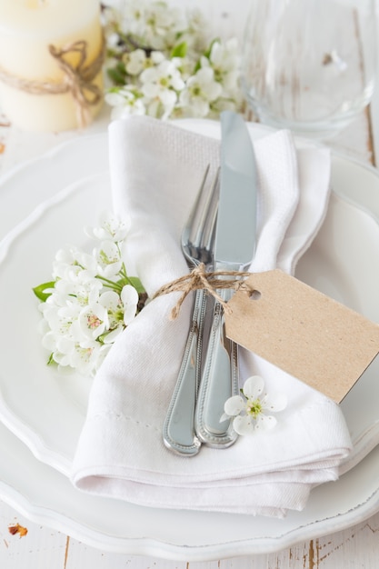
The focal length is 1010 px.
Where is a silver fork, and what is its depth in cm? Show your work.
Position in the image: (193, 349)
Opposite edges: (179, 453), (206, 169)
Span in the image = √((206 − 179)² + (453 − 169)²) = 285 px
Real span ≈ 16.9 cm
Depth = focal length × real span ÷ span in the image = 1010 × 16.9 ÷ 285 = 59.9 cm
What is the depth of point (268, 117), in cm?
84.7
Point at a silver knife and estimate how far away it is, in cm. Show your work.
Position in the image: (228, 261)
Opposite edges: (214, 446), (242, 119)
Span in the image = √((242 − 214)² + (446 − 119)²) = 328 px
Real span ≈ 20.8 cm
Depth = focal length × real span ÷ span in the image = 1010 × 20.8 ÷ 328 = 64.0 cm
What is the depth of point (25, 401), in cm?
60.2
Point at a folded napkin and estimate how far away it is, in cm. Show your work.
Position in the image: (162, 341)
Opposite edges: (203, 136), (203, 510)
Span in the image = 510 − 136 = 374 px
Real span ≈ 21.4 cm
Depth = focal length × real span ÷ span in the image = 1010 × 21.4 ÷ 374 = 57.8 cm
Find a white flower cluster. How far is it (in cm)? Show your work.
Position in the image: (88, 300)
Opposite edges: (66, 367), (114, 218)
Span in the image = √((114 − 66)² + (367 − 218)²) = 157 px
Real span ≈ 9.5 cm
Depth = focal length × real span ÷ span in the image = 1010 × 9.5 ÷ 157 = 61.1 cm
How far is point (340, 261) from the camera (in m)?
0.681
